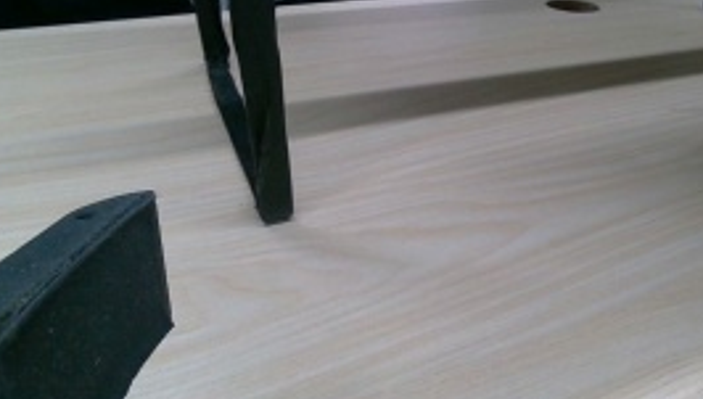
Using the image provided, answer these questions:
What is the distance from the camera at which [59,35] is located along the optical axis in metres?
0.445

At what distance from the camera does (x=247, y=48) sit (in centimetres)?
18.7

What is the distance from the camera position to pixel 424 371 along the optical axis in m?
0.166

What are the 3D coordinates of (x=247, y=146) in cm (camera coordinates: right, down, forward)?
(-4.9, -2.5, 27.8)

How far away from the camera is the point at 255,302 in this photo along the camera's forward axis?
0.630 feet

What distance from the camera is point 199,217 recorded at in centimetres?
23.4

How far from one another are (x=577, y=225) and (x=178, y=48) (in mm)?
311

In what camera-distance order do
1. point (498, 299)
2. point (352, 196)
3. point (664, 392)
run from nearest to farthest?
point (664, 392), point (498, 299), point (352, 196)

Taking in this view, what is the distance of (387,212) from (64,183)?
14.1cm

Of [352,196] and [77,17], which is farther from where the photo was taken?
[77,17]

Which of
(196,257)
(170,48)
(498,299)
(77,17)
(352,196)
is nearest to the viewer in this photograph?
(498,299)

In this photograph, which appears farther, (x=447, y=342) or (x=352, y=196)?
(x=352, y=196)

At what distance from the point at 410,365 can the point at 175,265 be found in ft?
0.307

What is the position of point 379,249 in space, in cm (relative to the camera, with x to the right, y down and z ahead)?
(1.1, 1.9, 21.5)

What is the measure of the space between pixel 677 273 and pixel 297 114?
0.202 meters

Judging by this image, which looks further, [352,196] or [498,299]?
[352,196]

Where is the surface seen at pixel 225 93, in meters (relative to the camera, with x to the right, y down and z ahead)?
(-0.071, -0.060, 0.331)

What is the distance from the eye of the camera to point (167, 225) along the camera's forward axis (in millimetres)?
230

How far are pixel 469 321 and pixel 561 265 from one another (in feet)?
0.154

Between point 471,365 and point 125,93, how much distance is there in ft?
0.873

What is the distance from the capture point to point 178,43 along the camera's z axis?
1.391 ft

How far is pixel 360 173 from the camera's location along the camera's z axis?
0.862 feet

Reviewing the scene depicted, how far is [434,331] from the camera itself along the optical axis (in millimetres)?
179
